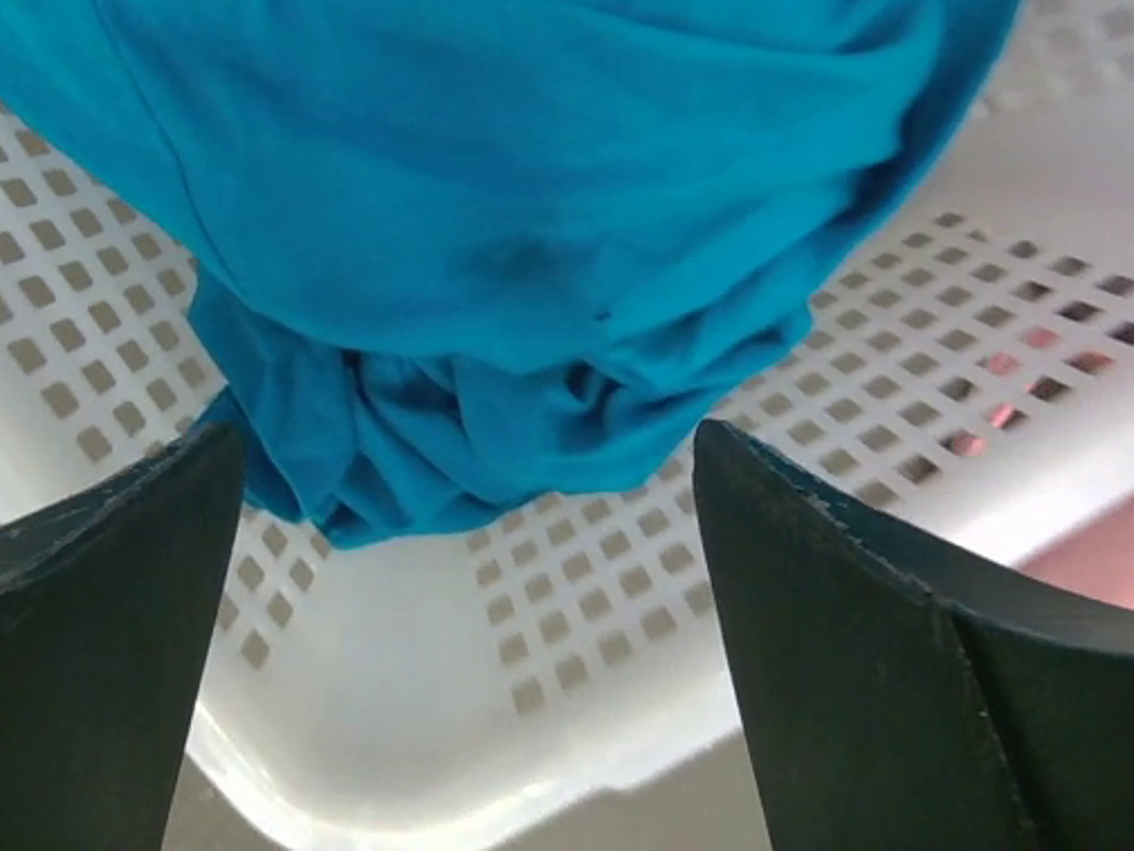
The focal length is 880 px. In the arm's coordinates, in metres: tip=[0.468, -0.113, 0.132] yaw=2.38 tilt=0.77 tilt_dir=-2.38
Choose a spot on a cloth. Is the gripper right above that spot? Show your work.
Cloth: at (515, 86)
Spot straight below the gripper: (458, 388)
Offset right in the picture ~ 0.007 m
Offset up in the picture ~ 0.058 m
Picture right, in the arm's axes = (cos(yaw), sin(yaw)) = (cos(2.38), sin(2.38)) = (-0.724, 0.690)
Picture up, in the arm's axes = (-sin(yaw), cos(yaw)) = (-0.690, -0.724)
Move = offset right * picture right + offset up * picture up = 0.007 * (-0.724, 0.690) + 0.058 * (-0.690, -0.724) = (-0.045, -0.037) m
Target = tip + move = (0.468, -0.113) + (-0.045, -0.037) = (0.423, -0.150) m
Length of the move = sqrt((-0.045)**2 + (-0.037)**2) = 0.058 m
Lined up (within 0.02 m)? 0.058 >= 0.02, so no
